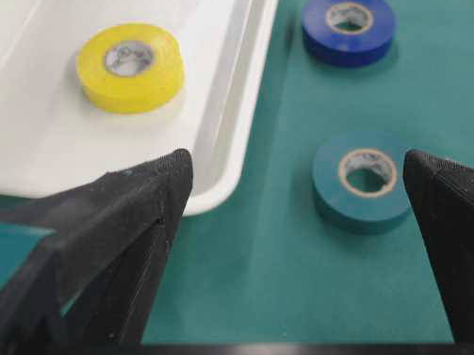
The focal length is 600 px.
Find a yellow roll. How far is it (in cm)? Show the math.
Pixel: (130, 68)
Opposite edges: (77, 68), (183, 68)
Size in pixels = 183 - 77 = 106 px
True size ≈ 7.4 cm
Depth = focal length × true size / size in pixels = 600 × 7.4 / 106 = 41.9 cm
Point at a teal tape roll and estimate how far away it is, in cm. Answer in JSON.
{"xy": [361, 211], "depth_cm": 37.0}
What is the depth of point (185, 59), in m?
0.465
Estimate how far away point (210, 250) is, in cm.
37.0
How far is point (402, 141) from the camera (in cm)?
42.6
